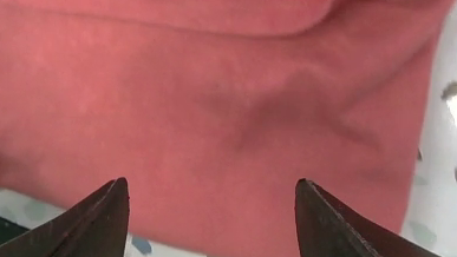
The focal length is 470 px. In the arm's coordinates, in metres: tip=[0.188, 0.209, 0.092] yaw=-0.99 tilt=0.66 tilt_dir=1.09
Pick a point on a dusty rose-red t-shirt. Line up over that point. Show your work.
Dusty rose-red t-shirt: pixel (203, 22)
Where the gripper would land: (264, 133)
Offset right in the picture ≈ -0.026 m
Offset up in the picture ≈ 0.047 m
Picture right, in the arm's axes = (cos(yaw), sin(yaw)) = (cos(-0.99), sin(-0.99)) = (0.549, -0.836)
Picture up, in the arm's axes = (-sin(yaw), cos(yaw)) = (0.836, 0.549)
Move = offset right × picture right + offset up × picture up = -0.026 × (0.549, -0.836) + 0.047 × (0.836, 0.549) = (0.025, 0.048) m
New position = tip + move = (0.188, 0.209) + (0.025, 0.048) = (0.213, 0.257) m
Distance to move = √(0.025² + 0.048²) = 0.054 m
Lined up before the move (within 0.02 m)? 0.054 ≥ 0.02, so no
